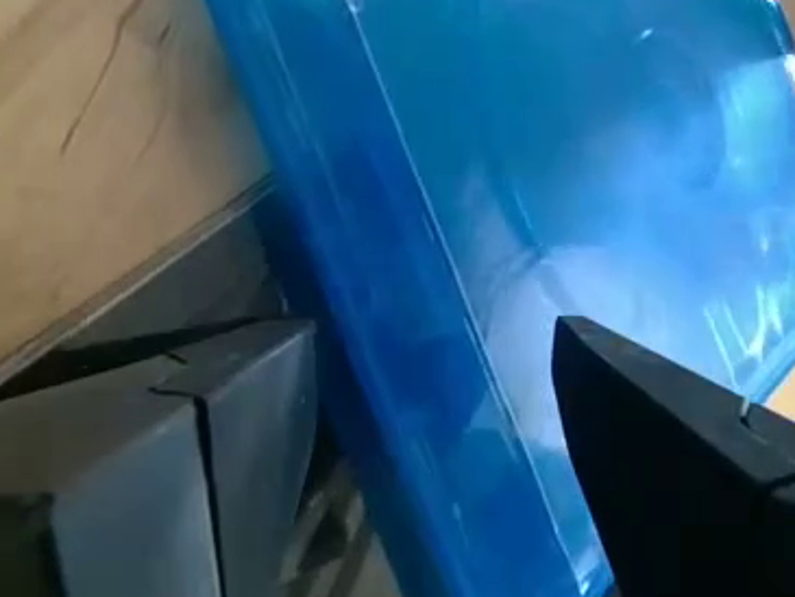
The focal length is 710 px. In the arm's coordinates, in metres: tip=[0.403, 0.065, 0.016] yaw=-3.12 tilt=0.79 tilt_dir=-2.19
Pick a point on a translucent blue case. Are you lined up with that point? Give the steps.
Translucent blue case: pixel (499, 16)
Going straight down, the gripper lands at: (413, 347)
Error right in the image ≈ 0.019 m
Error up in the image ≈ 0.065 m
Image right, in the arm's axes = (cos(yaw), sin(yaw)) = (cos(-3.12), sin(-3.12)) = (-1.000, -0.022)
Image up, in the arm's axes = (-sin(yaw), cos(yaw)) = (0.022, -1.000)
Move = error right × image right + error up × image up = 0.019 × (-1.000, -0.022) + 0.065 × (0.022, -1.000) = (-0.018, -0.065) m
New position = tip + move = (0.403, 0.065) + (-0.018, -0.065) = (0.385, 0.000) m
Length of the move = √((-0.018)² + (-0.065)²) = 0.067 m
Lined up (within 0.02 m)? 0.067 ≥ 0.02, so no
